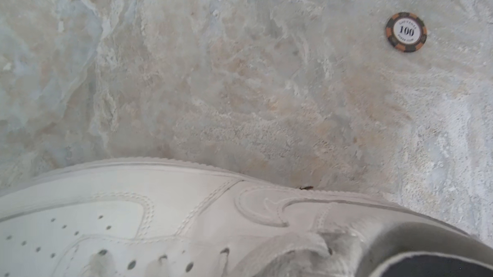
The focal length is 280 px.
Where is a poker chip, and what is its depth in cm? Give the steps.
Location: (406, 31)
Edge pixels: (388, 22), (424, 42)
Span in the image = √((424 − 388)² + (42 − 22)²) = 41 px
Real span ≈ 4.0 cm
Distance = focal length × real span ÷ span in the image = 280 × 4.0 ÷ 41 = 27.3 cm
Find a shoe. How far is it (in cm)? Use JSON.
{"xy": [125, 266], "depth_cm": 13.7}
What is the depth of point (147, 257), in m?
0.137
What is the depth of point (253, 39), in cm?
25.3
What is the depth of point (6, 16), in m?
0.237
